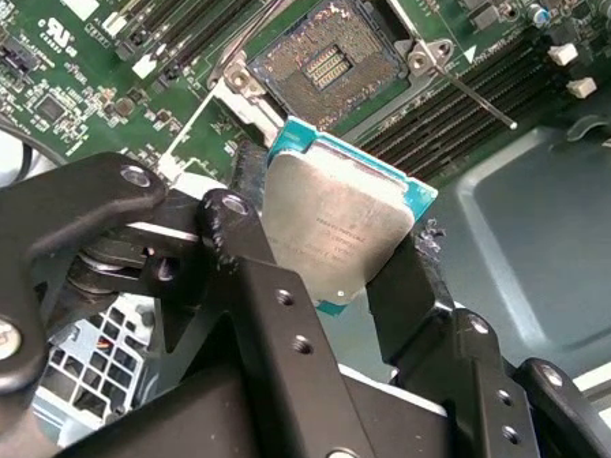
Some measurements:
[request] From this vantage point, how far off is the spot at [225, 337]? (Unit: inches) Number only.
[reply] 3.6
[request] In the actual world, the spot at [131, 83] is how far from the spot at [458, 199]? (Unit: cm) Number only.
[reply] 17.5
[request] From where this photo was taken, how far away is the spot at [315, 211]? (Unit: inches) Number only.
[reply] 5.6
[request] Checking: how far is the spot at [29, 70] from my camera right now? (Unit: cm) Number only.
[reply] 25.9
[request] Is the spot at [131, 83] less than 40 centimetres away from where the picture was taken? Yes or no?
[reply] yes
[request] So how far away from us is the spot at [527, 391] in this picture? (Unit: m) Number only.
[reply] 0.110
